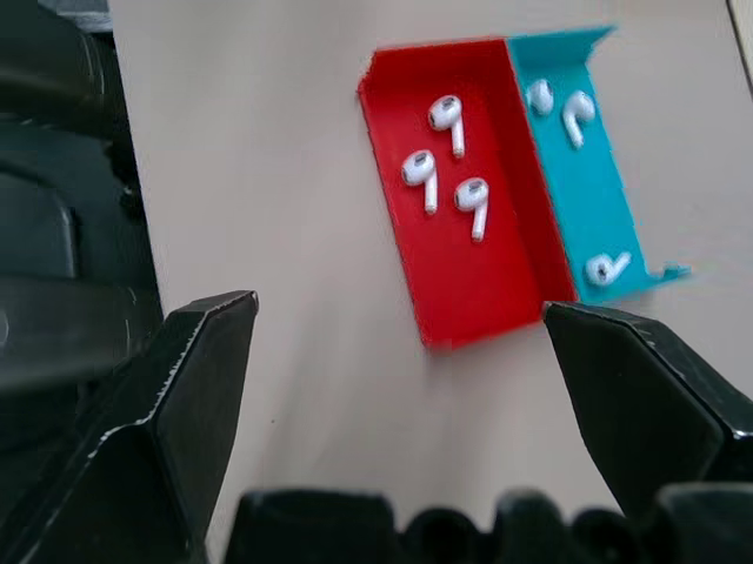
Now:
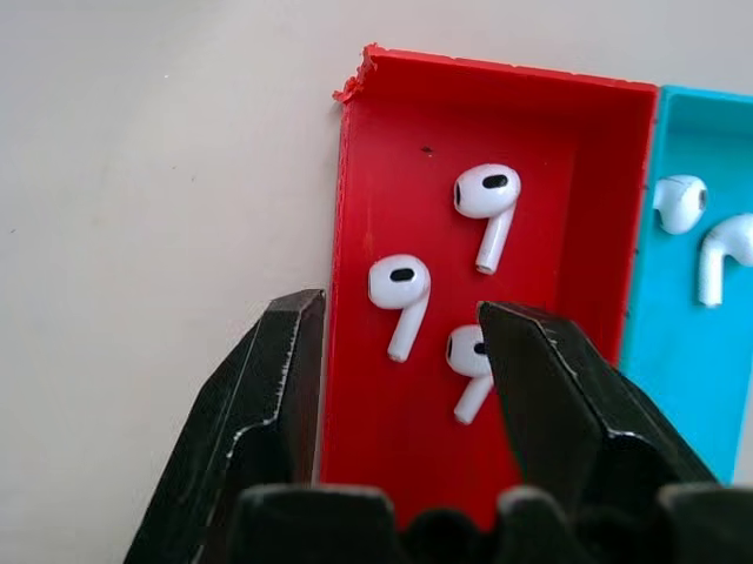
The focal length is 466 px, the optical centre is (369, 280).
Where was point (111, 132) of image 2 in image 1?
[240, 136]
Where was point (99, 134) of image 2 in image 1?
[235, 139]
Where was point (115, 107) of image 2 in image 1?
[240, 124]
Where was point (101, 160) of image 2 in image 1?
[239, 151]
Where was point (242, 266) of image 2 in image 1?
[324, 188]
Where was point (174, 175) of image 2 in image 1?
[277, 150]
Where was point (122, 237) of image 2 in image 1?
[259, 188]
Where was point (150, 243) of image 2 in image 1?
[273, 188]
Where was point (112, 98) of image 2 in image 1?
[237, 120]
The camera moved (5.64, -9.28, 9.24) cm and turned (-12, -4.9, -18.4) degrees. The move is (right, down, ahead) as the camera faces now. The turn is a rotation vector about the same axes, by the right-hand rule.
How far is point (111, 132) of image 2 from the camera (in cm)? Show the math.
In image 1: (240, 136)
Lens distortion: small
With the camera's turn undone = (240, 136) rotated by (12, 4.9, 18.4) degrees = (343, -6)
Parallax in x = 343 - 111 = 232 px
Pixels from centre = 343 - 369 = -26 px
Depth = (focal length * move right - pixels from centre * move ahead) / parallax = (466 * 5.64 - (-26) * 9.24) / 232 = (2628.24 - (-240.24)) / 232 = 2868.48 / 232 = 12.4 cm
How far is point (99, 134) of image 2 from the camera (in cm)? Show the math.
In image 1: (235, 139)
Lens distortion: small
With the camera's turn undone = (235, 139) rotated by (12, 4.9, 18.4) degrees = (337, -5)
Parallax in x = 337 - 99 = 238 px
Pixels from centre = 337 - 369 = -32 px
Depth = (focal length * move right - pixels from centre * move ahead) / parallax = (466 * 5.64 - (-32) * 9.24) / 238 = (2628.24 - (-295.68)) / 238 = 2923.92 / 238 = 12.3 cm
